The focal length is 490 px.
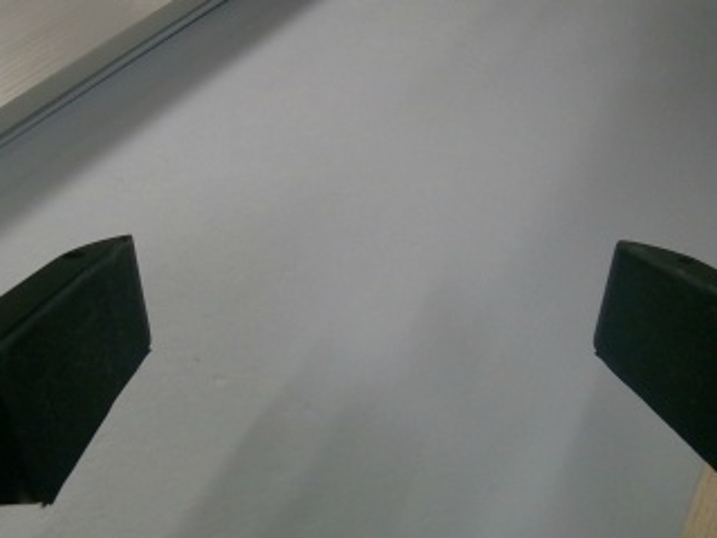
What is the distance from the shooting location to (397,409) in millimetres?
140

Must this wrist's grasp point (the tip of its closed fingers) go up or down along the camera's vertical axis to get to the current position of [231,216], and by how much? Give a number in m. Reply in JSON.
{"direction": "up", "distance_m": 0.022}

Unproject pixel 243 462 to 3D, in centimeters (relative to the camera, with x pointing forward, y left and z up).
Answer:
(13.1, 3.2, -5.3)

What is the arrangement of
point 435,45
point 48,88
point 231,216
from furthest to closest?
point 435,45 > point 48,88 > point 231,216

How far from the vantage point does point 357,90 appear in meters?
0.219

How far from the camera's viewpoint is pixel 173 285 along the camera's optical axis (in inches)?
6.39

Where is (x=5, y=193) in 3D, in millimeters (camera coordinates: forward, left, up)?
(184, 139, 30)

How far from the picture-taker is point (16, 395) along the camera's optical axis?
6.3 centimetres

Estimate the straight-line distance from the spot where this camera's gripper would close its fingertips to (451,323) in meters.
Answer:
0.053

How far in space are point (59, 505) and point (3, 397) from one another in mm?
85

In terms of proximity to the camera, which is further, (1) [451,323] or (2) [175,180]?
(2) [175,180]

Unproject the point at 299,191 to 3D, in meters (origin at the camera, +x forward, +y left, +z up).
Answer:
(0.186, 0.023, 0.030)

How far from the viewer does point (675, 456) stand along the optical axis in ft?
0.443

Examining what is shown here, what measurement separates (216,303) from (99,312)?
7.8 cm

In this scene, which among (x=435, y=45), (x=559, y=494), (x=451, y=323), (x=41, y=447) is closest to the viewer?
(x=41, y=447)

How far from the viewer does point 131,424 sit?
0.136 metres

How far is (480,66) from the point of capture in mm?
228

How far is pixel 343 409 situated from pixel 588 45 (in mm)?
211

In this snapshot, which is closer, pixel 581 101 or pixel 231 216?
pixel 231 216

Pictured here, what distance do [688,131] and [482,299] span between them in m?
0.126

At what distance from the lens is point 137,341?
92mm

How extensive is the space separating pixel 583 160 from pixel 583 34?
0.087 m

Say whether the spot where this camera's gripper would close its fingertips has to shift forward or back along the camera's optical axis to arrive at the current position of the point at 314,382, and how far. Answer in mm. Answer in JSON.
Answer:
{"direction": "forward", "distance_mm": 32}

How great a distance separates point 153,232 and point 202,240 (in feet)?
0.064

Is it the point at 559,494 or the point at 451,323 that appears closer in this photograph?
the point at 559,494

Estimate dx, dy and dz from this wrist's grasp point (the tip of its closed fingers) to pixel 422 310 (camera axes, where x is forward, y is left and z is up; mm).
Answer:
(46, -15, -11)

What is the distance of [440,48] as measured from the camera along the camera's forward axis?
0.775 feet
